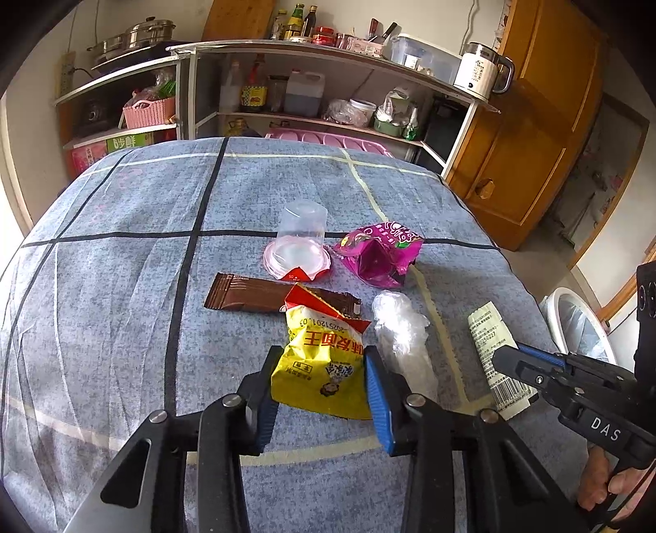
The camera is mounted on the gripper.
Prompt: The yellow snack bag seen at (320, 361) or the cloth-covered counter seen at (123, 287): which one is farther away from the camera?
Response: the cloth-covered counter

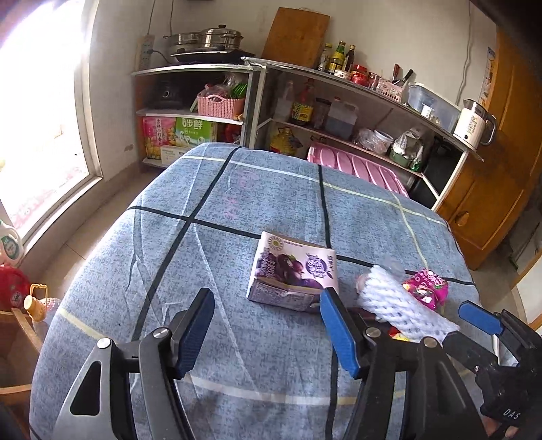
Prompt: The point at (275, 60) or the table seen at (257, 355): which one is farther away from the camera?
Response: the point at (275, 60)

